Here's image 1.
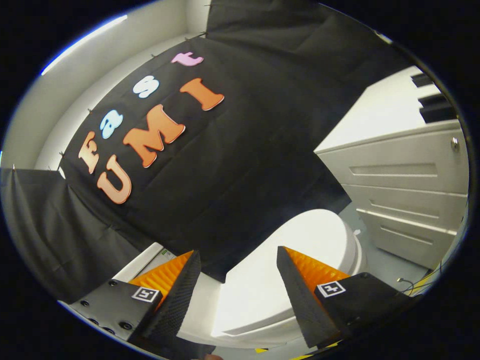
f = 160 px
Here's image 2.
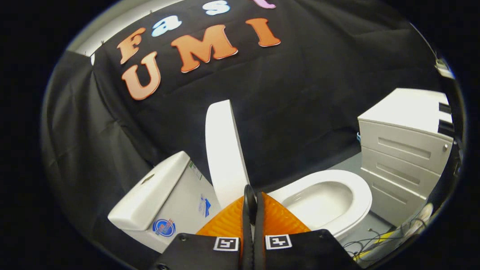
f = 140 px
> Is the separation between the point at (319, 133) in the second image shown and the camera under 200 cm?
yes
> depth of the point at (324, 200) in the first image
Approximately 114.1 cm.
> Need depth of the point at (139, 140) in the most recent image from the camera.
The camera is 93.5 cm from the point at (139, 140) in the most recent image.
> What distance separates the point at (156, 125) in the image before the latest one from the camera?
Estimated at 94.4 cm.
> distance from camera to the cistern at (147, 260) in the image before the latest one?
Maybe 43.8 cm.
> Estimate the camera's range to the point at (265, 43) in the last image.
Close to 84.5 cm.
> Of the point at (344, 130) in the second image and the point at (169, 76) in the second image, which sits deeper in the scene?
The point at (344, 130) in the second image, I'd say.
